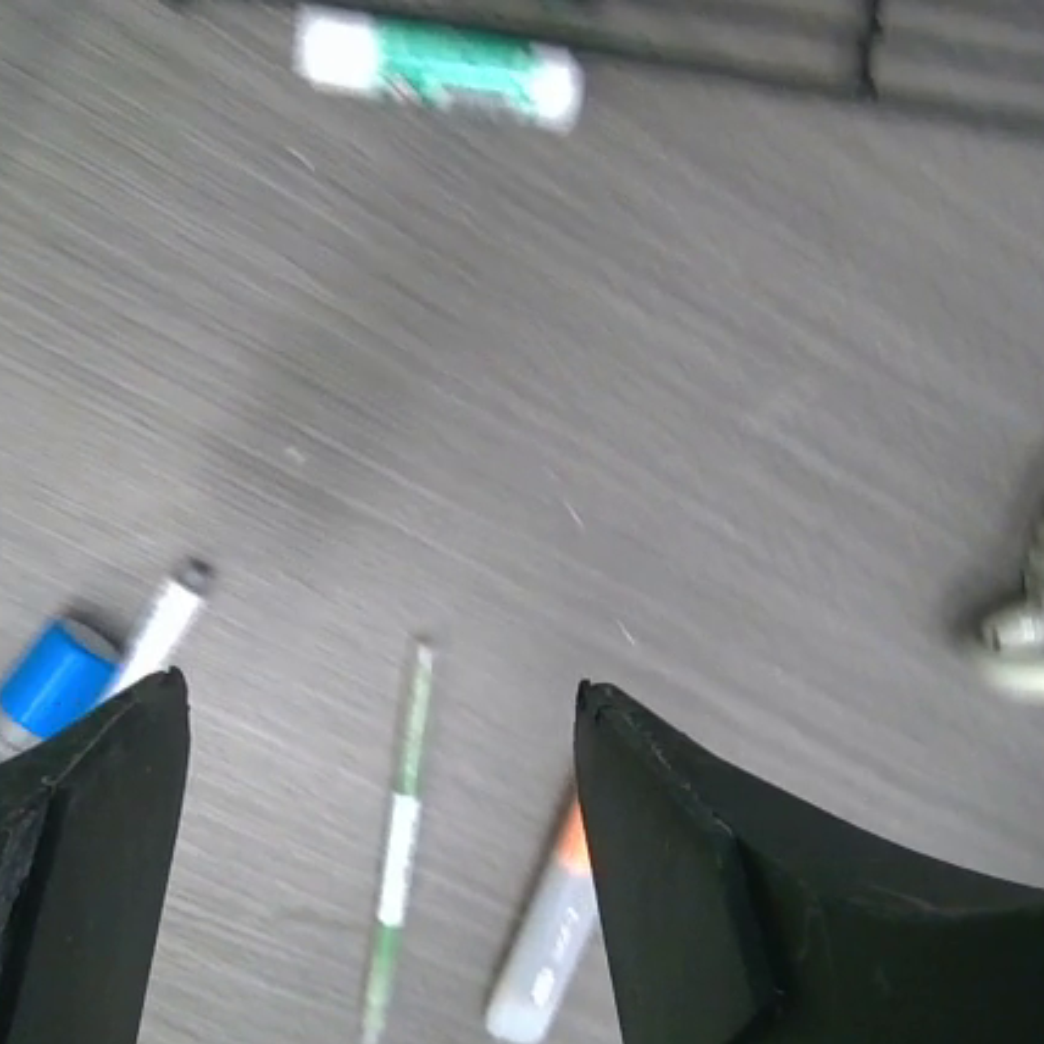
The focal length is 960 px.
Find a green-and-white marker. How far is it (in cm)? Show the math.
Position in the image: (437, 67)
Edge pixels: (296, 40), (581, 92)
Span in pixels = √((581 - 296)² + (92 - 40)²) = 290 px
True span ≈ 8.4 cm
Depth = focal length · true span / span in pixels = 960 · 8.4 / 290 = 27.8 cm
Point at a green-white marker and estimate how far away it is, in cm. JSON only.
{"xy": [418, 708], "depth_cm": 33.1}
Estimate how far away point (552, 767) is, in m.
0.341
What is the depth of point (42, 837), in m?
0.087
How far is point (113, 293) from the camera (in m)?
0.294
